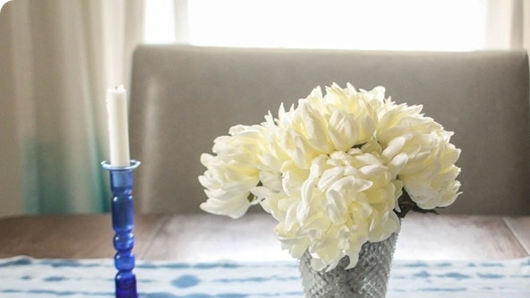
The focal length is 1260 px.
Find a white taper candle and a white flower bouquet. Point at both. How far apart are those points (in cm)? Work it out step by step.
White taper candle: pixel (118, 127), depth ~ 154.9 cm
White flower bouquet: pixel (333, 172), depth ~ 140.8 cm
Gap in the image plane ~ 27.1 cm
Depth gap = 154.9 - 140.8 = 14.1 cm
Total distance = sqrt(gap in the image plane**2 + depth gap**2) = sqrt(27.1**2 + 14.1**2) = 30.5 cm
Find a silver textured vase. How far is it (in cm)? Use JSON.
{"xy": [349, 287], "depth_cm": 153.5}
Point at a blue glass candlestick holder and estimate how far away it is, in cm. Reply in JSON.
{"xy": [124, 250], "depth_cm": 159.6}
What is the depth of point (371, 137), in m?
1.467
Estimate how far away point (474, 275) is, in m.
1.763
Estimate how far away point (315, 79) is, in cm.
226.2
